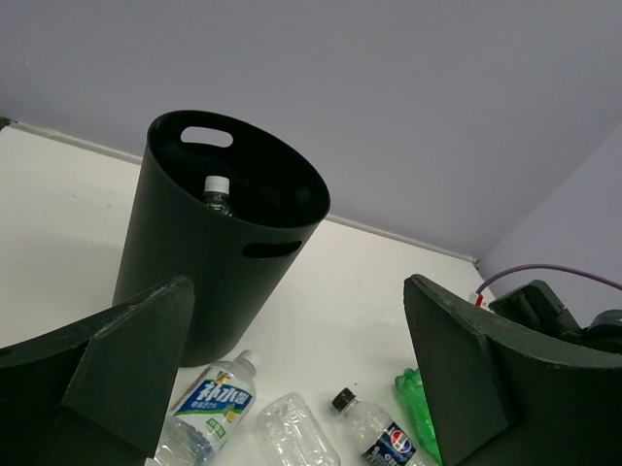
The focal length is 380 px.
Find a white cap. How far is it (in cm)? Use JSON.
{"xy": [215, 183], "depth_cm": 47.4}
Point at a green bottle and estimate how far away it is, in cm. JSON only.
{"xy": [409, 385], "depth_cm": 56.2}
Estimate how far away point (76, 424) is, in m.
0.076
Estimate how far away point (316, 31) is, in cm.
64.0
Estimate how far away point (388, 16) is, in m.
0.643
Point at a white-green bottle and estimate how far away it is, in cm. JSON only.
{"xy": [199, 424], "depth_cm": 35.9}
